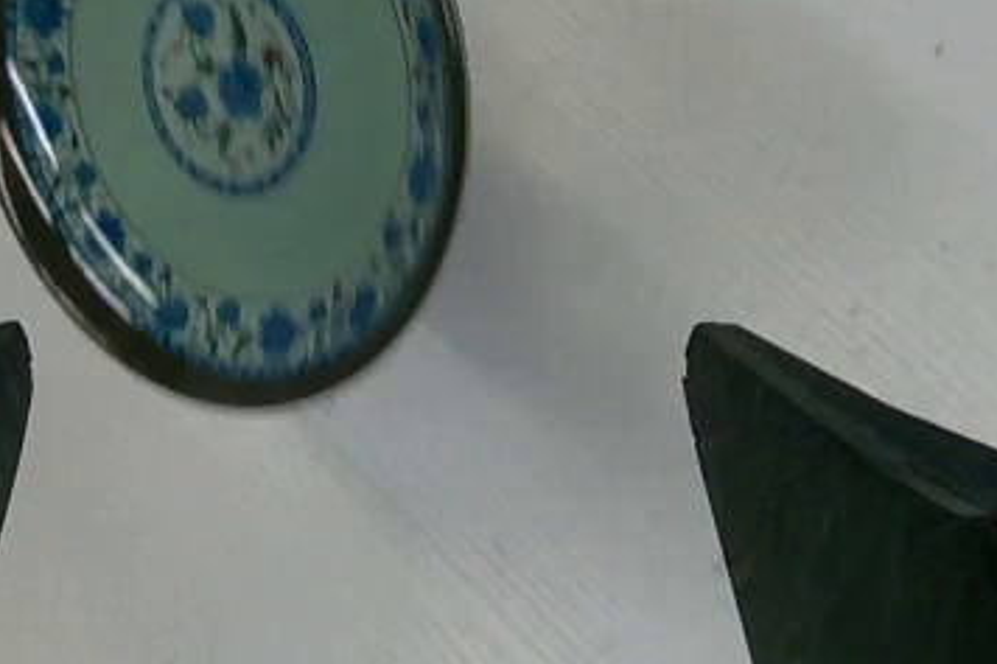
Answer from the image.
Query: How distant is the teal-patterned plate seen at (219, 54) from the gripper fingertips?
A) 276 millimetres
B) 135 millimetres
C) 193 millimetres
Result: B
